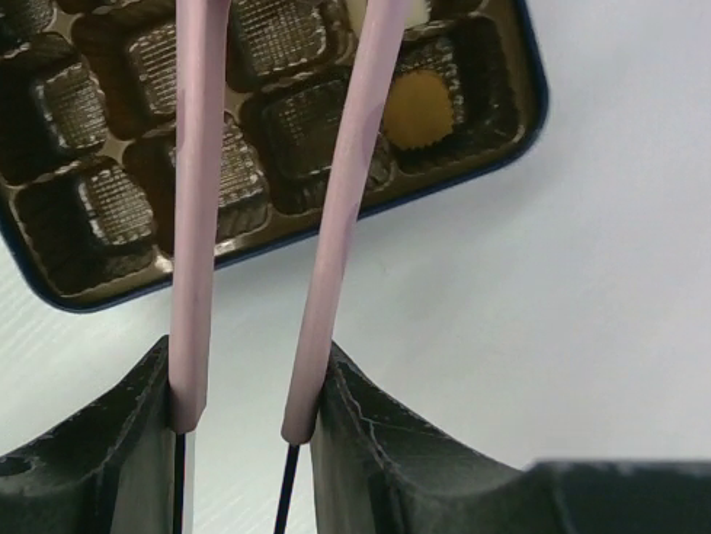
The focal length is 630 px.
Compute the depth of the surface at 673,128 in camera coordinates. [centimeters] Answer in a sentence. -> From the lens, the surface at 673,128 is about 30.3 centimeters away.
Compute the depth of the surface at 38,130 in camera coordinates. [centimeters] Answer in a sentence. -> From the lens, the surface at 38,130 is about 22.5 centimeters away.
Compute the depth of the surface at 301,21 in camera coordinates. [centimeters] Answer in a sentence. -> From the lens, the surface at 301,21 is about 24.3 centimeters away.
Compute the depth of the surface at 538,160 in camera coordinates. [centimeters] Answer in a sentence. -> From the lens, the surface at 538,160 is about 29.3 centimeters away.
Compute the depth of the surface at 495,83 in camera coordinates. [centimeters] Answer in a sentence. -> From the lens, the surface at 495,83 is about 23.4 centimeters away.
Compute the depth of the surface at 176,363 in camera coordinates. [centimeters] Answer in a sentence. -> From the lens, the surface at 176,363 is about 11.2 centimeters away.
